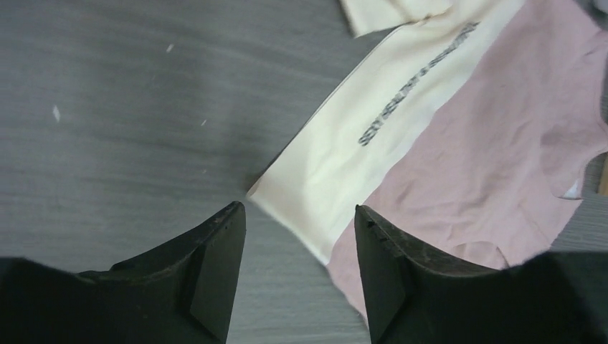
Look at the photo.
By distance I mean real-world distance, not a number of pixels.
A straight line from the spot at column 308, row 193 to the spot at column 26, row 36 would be eighteen centimetres long.
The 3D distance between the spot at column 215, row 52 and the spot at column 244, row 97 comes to three centimetres.
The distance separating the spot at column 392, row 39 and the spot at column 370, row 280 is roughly eighteen centimetres.
